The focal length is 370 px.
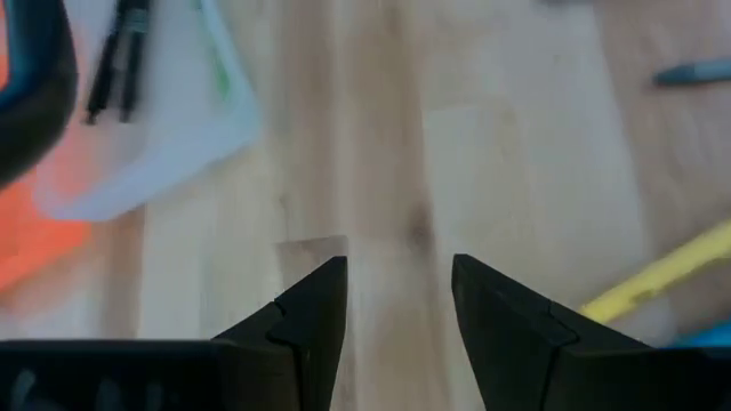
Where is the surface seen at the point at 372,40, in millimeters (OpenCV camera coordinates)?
(3, -96, 209)

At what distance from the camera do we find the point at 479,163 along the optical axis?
0.178 meters

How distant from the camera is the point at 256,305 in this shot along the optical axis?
19.4cm

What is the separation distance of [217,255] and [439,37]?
171 millimetres

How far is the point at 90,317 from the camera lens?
0.224 metres

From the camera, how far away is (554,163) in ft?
0.550

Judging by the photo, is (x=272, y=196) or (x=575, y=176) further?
(x=272, y=196)

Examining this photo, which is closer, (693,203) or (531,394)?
(531,394)

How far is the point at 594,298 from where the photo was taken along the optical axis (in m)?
0.152

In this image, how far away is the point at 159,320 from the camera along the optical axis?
0.687ft

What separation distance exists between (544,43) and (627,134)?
5.9cm

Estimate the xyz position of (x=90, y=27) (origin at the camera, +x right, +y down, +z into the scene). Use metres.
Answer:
(-0.211, -0.138, 0.278)

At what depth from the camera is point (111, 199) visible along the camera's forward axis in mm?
207

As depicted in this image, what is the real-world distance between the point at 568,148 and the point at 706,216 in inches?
2.28

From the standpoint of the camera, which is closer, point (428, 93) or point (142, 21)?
point (428, 93)

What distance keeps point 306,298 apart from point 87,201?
0.198m

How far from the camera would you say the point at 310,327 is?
65 mm

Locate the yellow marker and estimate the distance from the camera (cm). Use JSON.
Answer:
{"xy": [657, 277], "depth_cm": 14.3}
